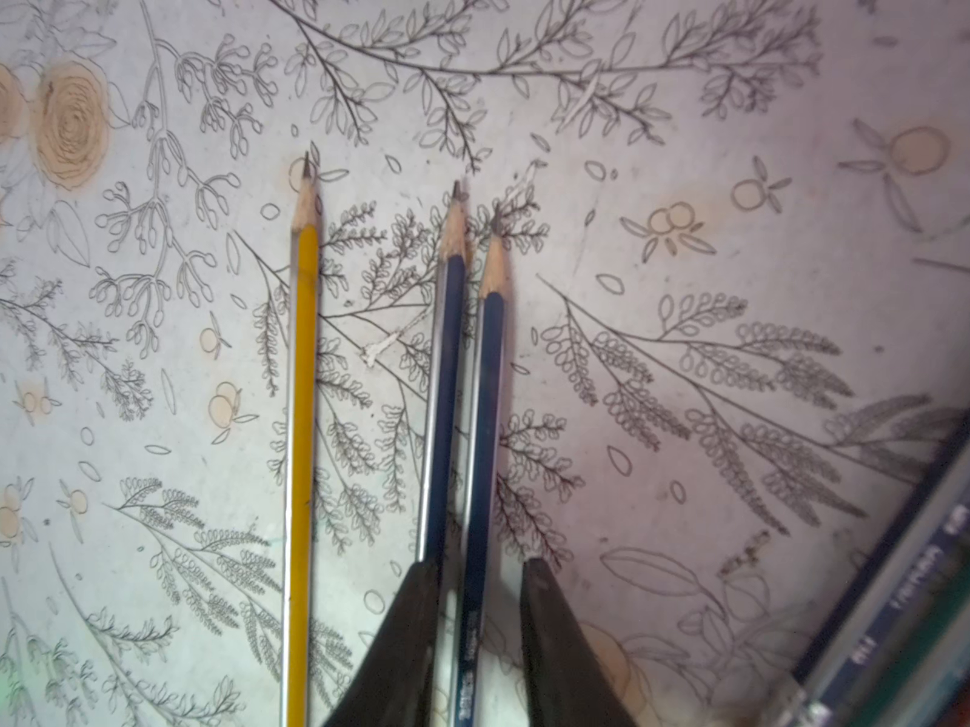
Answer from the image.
Q: Vertically, in the tool's frame, how far is it from the tool tip's line to the blue pencil at x=486, y=409 in centimeters?
A: up 3.4 centimeters
Q: The blue pencil at x=486, y=409, left or right of the fingertips, and how much in centimeters?
A: right 0.2 centimeters
Q: Compute the distance along the gripper's forward axis from the finger tips to the blue pencil at x=486, y=409. [centimeters]
A: 1.9 centimeters
